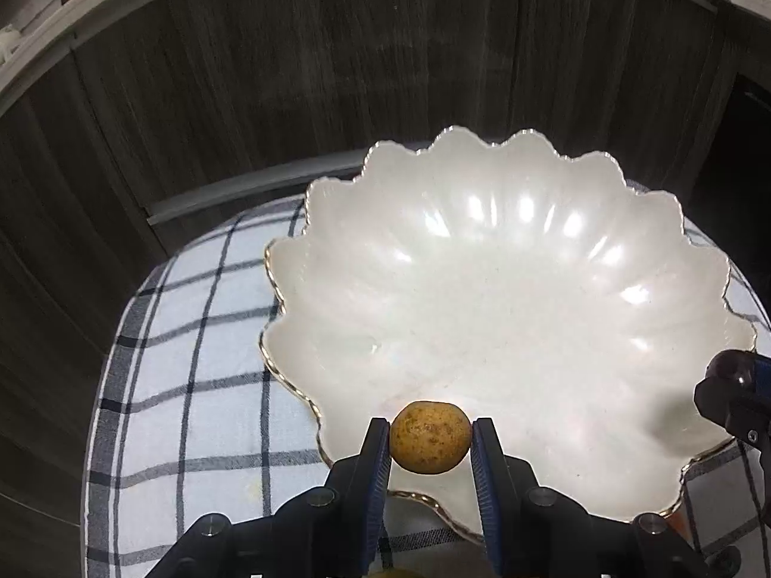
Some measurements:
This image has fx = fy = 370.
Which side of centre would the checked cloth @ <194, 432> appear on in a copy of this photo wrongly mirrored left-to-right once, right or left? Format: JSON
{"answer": "right"}
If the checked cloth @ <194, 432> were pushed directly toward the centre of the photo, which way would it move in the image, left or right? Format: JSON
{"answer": "right"}
